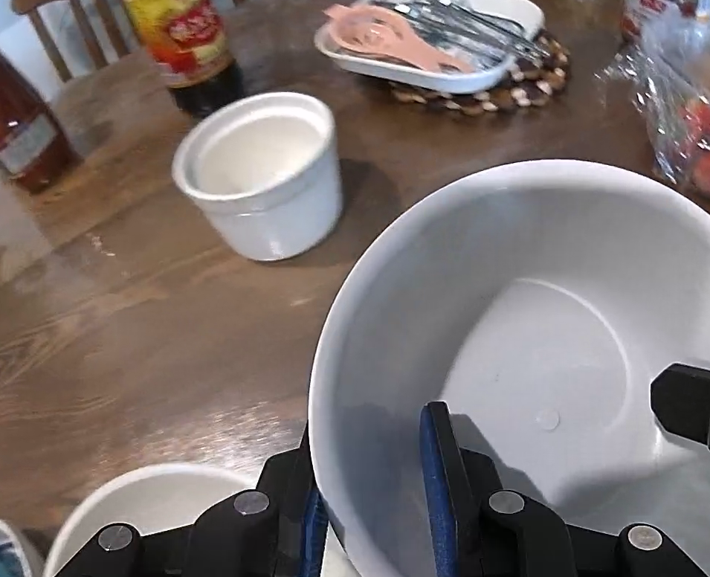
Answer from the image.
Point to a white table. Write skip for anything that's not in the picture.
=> skip
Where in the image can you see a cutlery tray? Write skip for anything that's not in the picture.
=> (433, 27)
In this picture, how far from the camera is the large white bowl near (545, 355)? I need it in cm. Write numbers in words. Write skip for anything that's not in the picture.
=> thirteen centimetres
